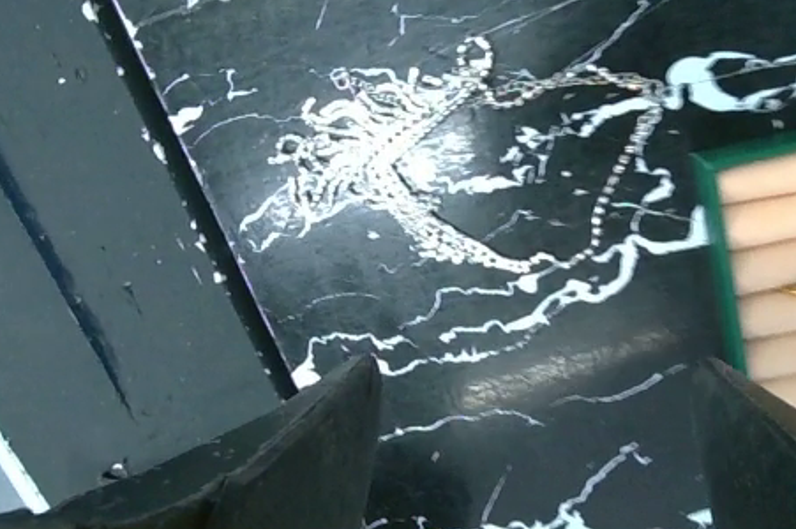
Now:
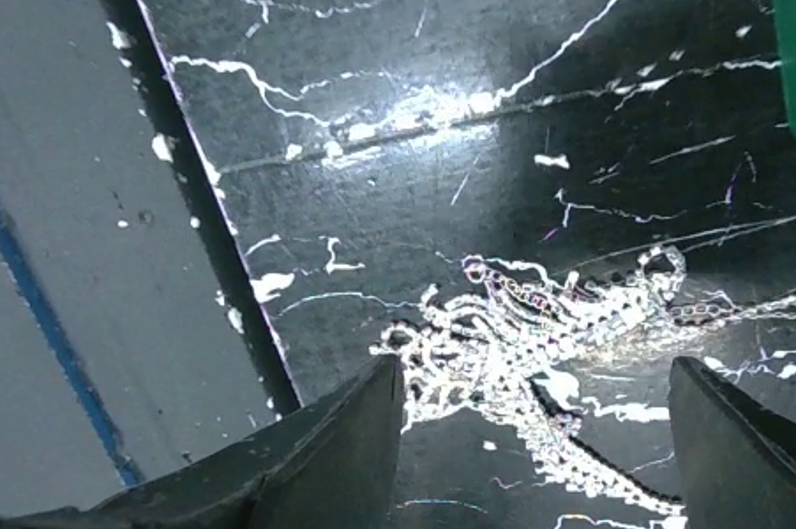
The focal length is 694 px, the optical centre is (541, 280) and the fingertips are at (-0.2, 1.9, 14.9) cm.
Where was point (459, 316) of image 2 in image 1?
[333, 120]
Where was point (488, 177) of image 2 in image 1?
[341, 3]
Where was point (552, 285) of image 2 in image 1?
[399, 83]
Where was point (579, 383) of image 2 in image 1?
[433, 165]
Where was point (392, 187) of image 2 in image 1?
[270, 21]
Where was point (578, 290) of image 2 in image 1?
[418, 83]
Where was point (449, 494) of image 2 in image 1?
[346, 287]
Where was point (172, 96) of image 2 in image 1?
out of view
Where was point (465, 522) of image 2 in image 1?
[363, 312]
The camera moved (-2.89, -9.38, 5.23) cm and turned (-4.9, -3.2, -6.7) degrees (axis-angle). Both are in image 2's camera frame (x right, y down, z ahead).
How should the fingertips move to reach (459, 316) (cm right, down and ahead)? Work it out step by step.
Same point in image 1: (333, 120)
Lens distortion: small
Corrected for the turn = (333, 120) rotated by (4.9, 3.2, 6.7) degrees = (394, 38)
Shift in y = 38 − 316 = -278 px
Pixels from centre = 38 − 280 = -242 px
Depth = (focal length × move down − pixels from centre × move ahead) ÷ shift = (694 × (-9.38) − (-242) × 5.23) ÷ (-278) = (-6509.72 − (-1265.66)) ÷ (-278) = -5244.06 ÷ (-278) = 18.9 cm
Right of the camera = (x − centre x) × depth ÷ focal length = (459 − 541) × 18.9 ÷ 694 = -2.2 cm
Down from the camera = (y − centre y) × depth ÷ focal length = (316 − 280) × 18.9 ÷ 694 = 1.0 cm
Offset = (right, down, depth) − fingertips = (-2.2, 1.0, 18.9) − (-0.2, 1.9, 14.9) = (-2.0, -0.9, 4.0) cm
Would the fingertips close on that exact spot? no
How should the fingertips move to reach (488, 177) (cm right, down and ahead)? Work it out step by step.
Same point in image 1: (341, 3)
Lens distortion: small
Corrected for the turn = (341, 3) rotated by (4.9, 3.2, 6.7) degrees = (413, -84)
Shift in y = -84 − 177 = -261 px
Pixels from centre = -84 − 280 = -364 px
Depth = (focal length × move down − pixels from centre × move ahead) ÷ shift = (694 × (-9.38) − (-364) × 5.23) ÷ (-261) = (-6509.72 − (-1903.72)) ÷ (-261) = -4606 ÷ (-261) = 17.6 cm
Right of the camera = (x − centre x) × depth ÷ focal length = (488 − 541) × 17.6 ÷ 694 = -1.3 cm
Down from the camera = (y − centre y) × depth ÷ focal length = (177 − 280) × 17.6 ÷ 694 = -2.6 cm
Offset = (right, down, depth) − fingertips = (-1.3, -2.6, 17.6) − (-0.2, 1.9, 14.9) = (-1.1, -4.5, 2.7) cm
Would the fingertips close on that exact spot? no
